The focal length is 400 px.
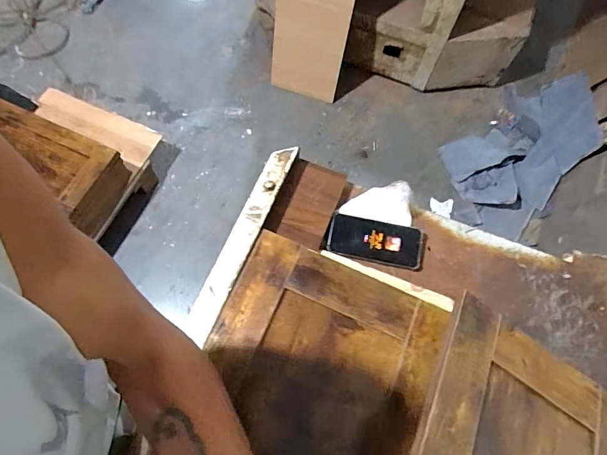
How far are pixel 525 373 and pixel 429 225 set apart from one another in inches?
12.60

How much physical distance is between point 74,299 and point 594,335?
0.797m

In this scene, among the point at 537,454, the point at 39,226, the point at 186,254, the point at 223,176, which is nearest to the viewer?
the point at 39,226

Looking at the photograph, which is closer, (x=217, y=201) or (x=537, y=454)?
(x=537, y=454)

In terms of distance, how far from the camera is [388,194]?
764 mm

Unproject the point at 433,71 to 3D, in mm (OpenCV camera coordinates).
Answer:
(605, -727, 1874)

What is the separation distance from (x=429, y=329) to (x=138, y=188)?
131.1 centimetres

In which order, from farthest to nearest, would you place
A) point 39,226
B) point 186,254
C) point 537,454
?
point 186,254 → point 537,454 → point 39,226

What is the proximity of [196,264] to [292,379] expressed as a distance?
3.561 feet

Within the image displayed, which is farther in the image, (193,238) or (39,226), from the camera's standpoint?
(193,238)

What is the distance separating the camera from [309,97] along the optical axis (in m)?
1.902

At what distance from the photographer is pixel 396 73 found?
1.912m

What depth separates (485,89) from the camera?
204.7 centimetres

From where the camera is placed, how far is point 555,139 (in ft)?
5.645

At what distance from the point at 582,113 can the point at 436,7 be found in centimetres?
78.5

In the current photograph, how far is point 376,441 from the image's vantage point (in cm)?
49.7

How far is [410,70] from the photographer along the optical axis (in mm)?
1880

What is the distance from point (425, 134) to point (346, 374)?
5.266ft

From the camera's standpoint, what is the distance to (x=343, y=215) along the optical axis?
0.754 m

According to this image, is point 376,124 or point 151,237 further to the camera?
point 376,124

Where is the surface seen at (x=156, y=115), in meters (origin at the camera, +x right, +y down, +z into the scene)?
(-0.650, -0.493, 1.775)

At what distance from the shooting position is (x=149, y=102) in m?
1.780

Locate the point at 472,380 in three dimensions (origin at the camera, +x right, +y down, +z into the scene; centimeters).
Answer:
(19.7, 17.8, 46.9)
